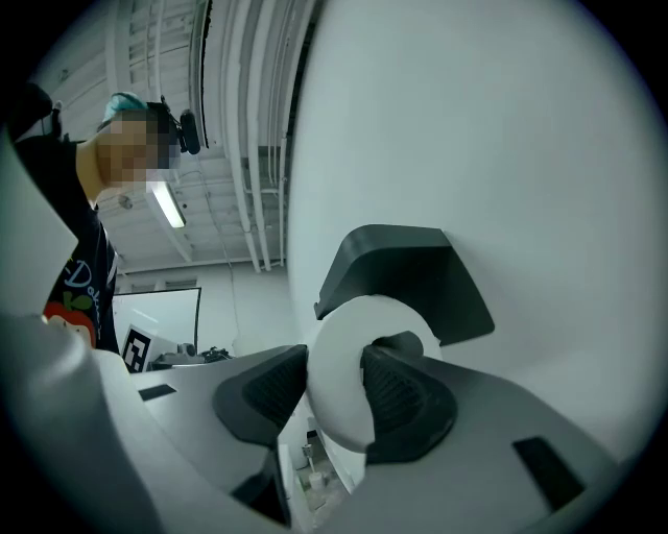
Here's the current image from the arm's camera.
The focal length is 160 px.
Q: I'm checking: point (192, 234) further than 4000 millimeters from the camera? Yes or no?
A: no
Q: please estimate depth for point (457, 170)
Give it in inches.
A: about 4.1 inches
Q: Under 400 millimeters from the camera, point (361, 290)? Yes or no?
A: yes
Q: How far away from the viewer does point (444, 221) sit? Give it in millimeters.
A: about 127 millimeters
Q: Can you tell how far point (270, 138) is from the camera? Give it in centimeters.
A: about 107.7 centimeters
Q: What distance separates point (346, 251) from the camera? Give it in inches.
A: about 4.2 inches
